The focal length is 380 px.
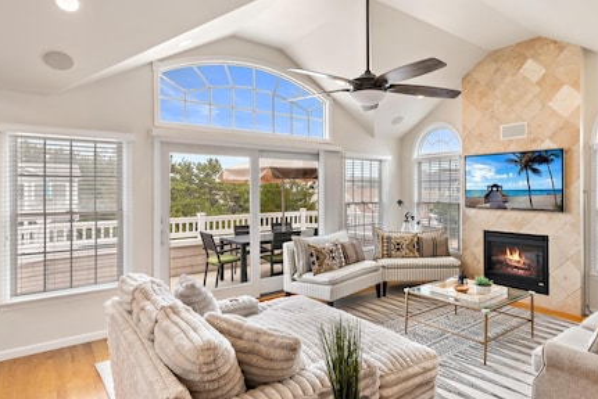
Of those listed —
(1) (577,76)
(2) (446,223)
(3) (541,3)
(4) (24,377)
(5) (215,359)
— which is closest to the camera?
(5) (215,359)

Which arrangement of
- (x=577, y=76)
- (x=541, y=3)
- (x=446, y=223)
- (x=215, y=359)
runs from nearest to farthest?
(x=215, y=359)
(x=541, y=3)
(x=577, y=76)
(x=446, y=223)

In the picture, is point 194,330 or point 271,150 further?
point 271,150

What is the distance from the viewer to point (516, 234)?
4876 millimetres

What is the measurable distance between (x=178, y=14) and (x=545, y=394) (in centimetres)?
367

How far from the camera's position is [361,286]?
16.2ft

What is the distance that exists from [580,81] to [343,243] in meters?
3.58

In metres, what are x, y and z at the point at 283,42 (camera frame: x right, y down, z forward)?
(-0.18, -2.12, 5.14)

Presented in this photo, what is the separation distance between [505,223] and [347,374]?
4.36m

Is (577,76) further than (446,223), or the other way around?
(446,223)

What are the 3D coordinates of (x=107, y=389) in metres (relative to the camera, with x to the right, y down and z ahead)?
(-1.43, 1.45, 3.21)

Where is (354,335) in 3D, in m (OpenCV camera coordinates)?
(0.27, 0.65, 1.82)

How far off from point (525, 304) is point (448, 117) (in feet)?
9.79

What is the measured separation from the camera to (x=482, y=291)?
11.9 ft

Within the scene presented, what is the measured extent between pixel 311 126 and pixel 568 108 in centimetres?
342

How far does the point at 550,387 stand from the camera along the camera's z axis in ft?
7.08

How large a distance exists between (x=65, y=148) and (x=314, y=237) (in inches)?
115

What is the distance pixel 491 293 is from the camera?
3.60m

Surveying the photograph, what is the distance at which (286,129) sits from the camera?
218 inches

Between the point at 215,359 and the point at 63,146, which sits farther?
the point at 63,146

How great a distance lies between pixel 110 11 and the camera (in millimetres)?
2987

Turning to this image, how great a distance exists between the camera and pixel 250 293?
17.5 ft

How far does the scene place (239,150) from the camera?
517cm
